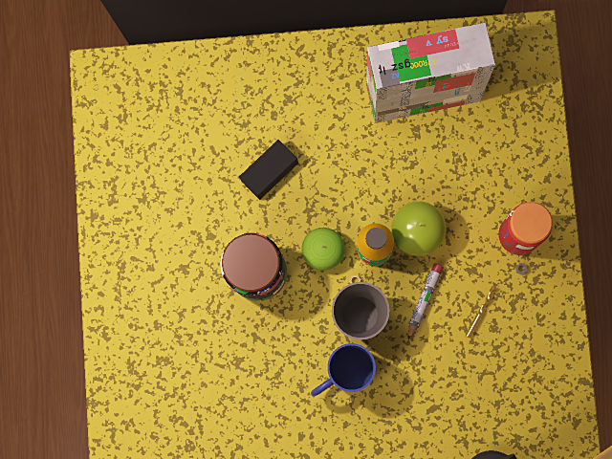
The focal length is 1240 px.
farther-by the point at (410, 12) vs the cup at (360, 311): 2.2 feet
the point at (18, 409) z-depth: 8.7 feet
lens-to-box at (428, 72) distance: 5.6 feet
